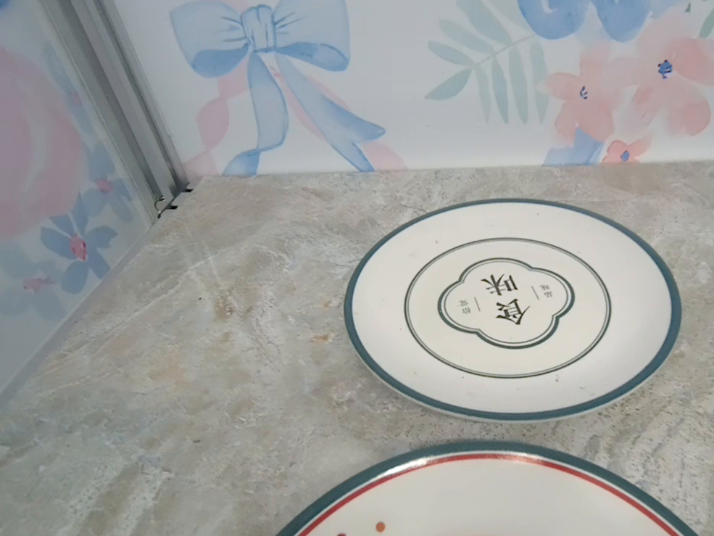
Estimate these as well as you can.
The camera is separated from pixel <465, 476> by 179 mm.
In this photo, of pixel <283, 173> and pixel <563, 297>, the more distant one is pixel <283, 173>.
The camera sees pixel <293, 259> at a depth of 351 mm.
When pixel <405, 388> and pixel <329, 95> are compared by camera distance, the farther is pixel <329, 95>.
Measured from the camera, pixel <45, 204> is 427 mm away.
